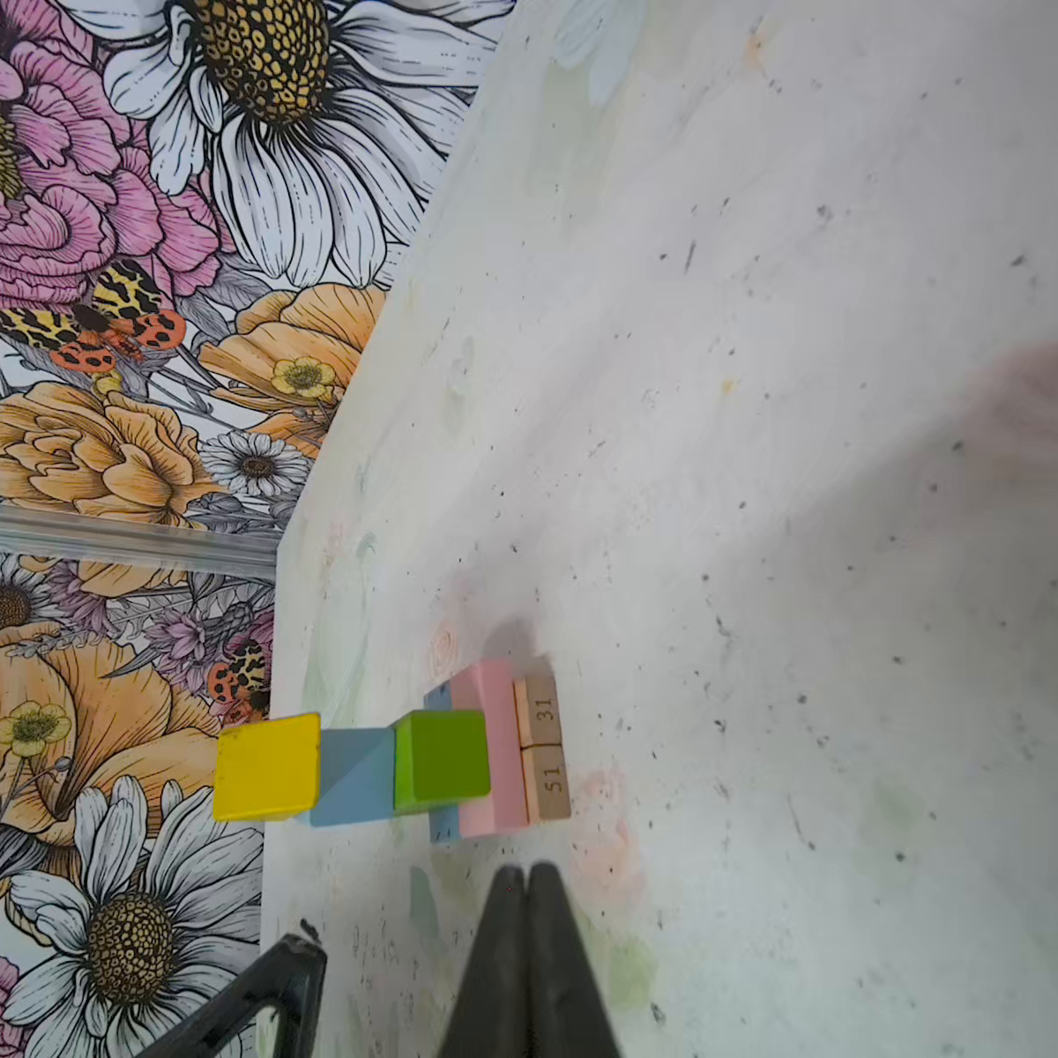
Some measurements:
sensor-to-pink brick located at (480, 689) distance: 23.0 centimeters.
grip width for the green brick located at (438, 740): 3.3 centimeters.
